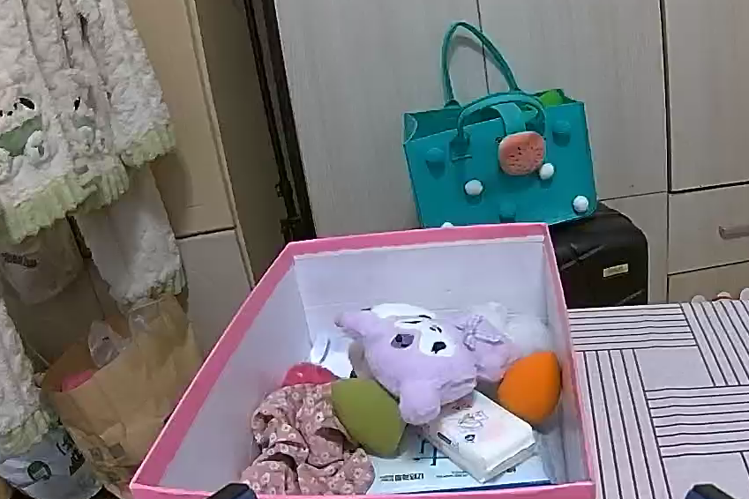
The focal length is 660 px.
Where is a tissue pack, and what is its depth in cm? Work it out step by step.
Pixel: (483, 441)
Opposite edges: (459, 466), (505, 410)
Size in the image = √((505 − 459)² + (466 − 410)²) = 72 px
Real size ≈ 4.6 cm
Depth = focal length × real size ÷ size in the image = 660 × 4.6 ÷ 72 = 42.2 cm
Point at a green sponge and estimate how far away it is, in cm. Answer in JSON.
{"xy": [364, 414], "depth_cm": 39.3}
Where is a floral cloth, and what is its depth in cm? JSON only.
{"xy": [304, 450], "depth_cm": 39.2}
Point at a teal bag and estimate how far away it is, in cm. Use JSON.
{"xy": [498, 164], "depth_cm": 100.8}
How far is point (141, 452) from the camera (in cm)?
105.7
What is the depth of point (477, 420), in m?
0.402
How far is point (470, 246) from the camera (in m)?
0.497
